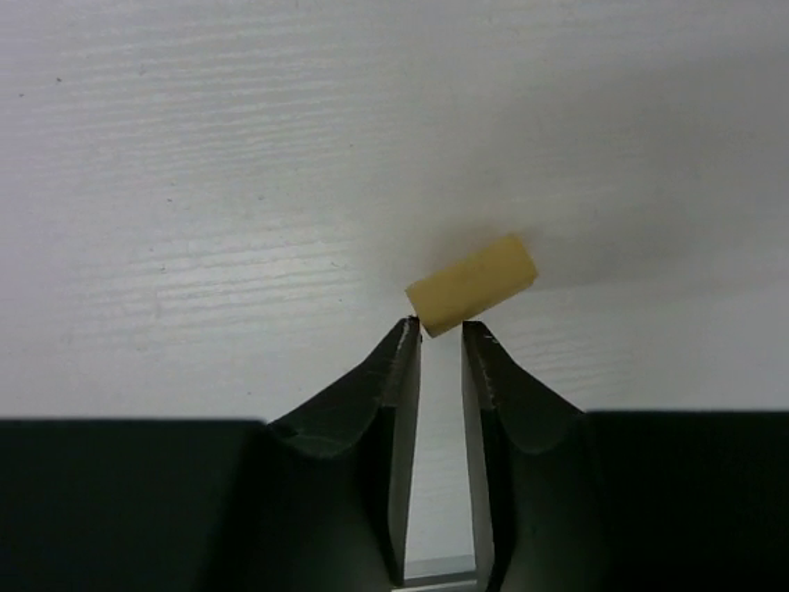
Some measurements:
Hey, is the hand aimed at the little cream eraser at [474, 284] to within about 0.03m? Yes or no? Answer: yes
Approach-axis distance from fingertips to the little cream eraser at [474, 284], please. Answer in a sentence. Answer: Along the tool axis, the little cream eraser at [474, 284] sits beyond the tool tip by 0.7cm.
